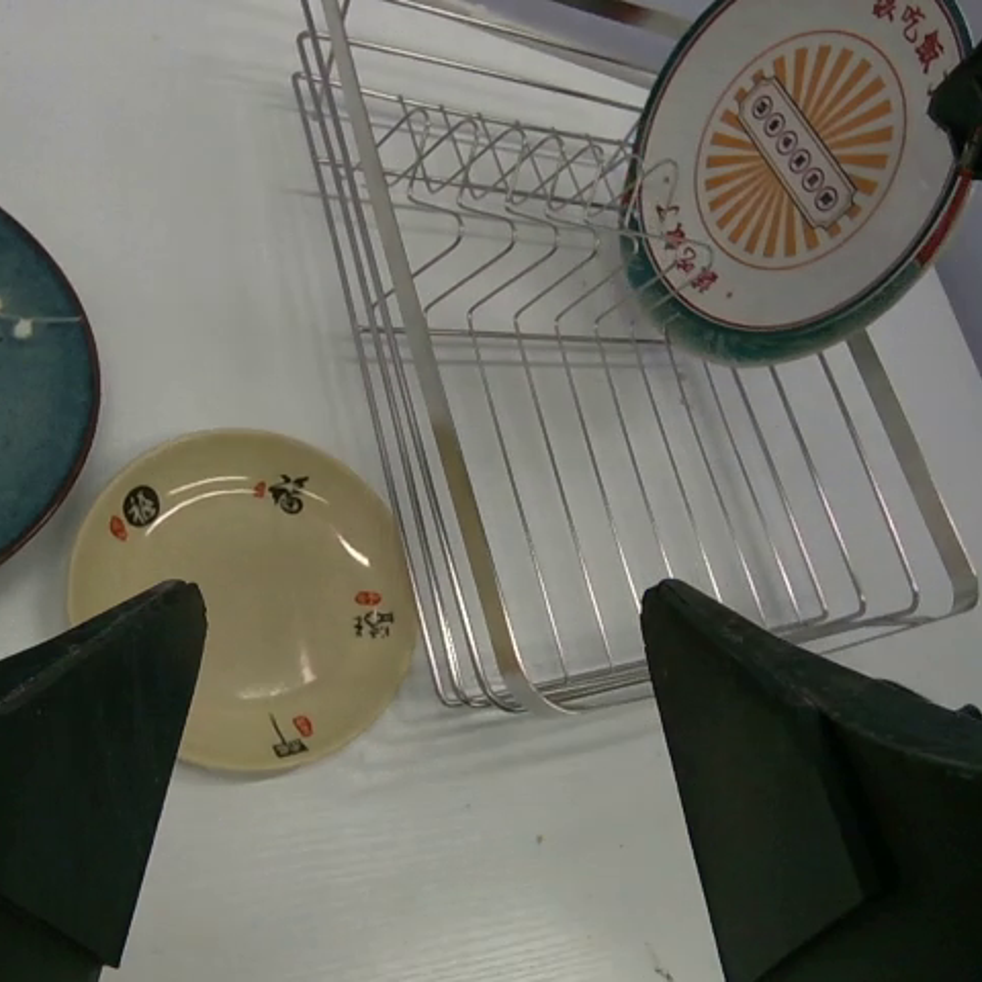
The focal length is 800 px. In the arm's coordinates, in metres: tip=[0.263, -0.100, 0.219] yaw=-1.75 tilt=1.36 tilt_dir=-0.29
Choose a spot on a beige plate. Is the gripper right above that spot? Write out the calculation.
Beige plate: at (244, 596)
Where the gripper would land: (207, 746)
Gap right in the picture ~ 0.008 m
Gap up in the picture ~ 0.066 m
Picture right, in the arm's axes = (cos(yaw), sin(yaw)) = (cos(-1.75), sin(-1.75)) = (-0.178, -0.984)
Picture up, in the arm's axes = (-sin(yaw), cos(yaw)) = (0.984, -0.178)
Move = gap right * picture right + gap up * picture up = 0.008 * (-0.178, -0.984) + 0.066 * (0.984, -0.178) = (0.064, -0.020) m
Goal = tip + move = (0.263, -0.100) + (0.064, -0.020) = (0.327, -0.120) m
Length of the move = sqrt(0.064**2 + (-0.020)**2) = 0.067 m
Lined up (within 0.02 m)? 0.067 >= 0.02, so no
